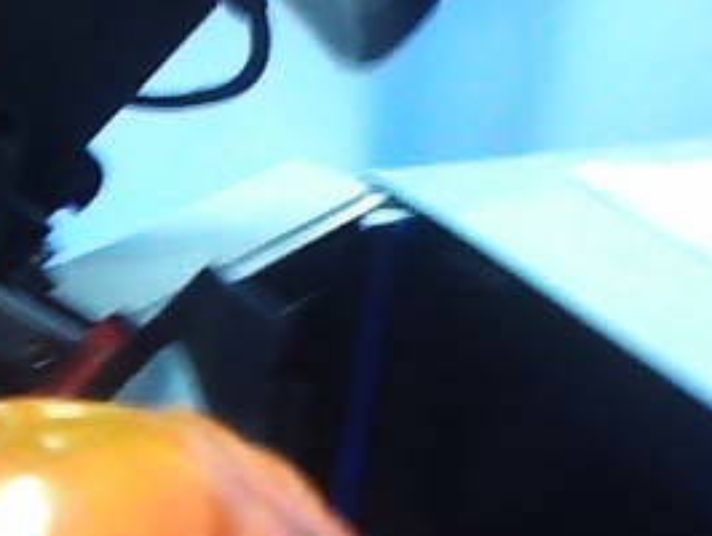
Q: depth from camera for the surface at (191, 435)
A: approximately 12.0 centimeters
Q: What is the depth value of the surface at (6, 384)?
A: approximately 20.7 centimeters
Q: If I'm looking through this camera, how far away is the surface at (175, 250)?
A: approximately 29.8 centimeters
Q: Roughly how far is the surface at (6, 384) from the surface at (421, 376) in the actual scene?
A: approximately 18.1 centimeters
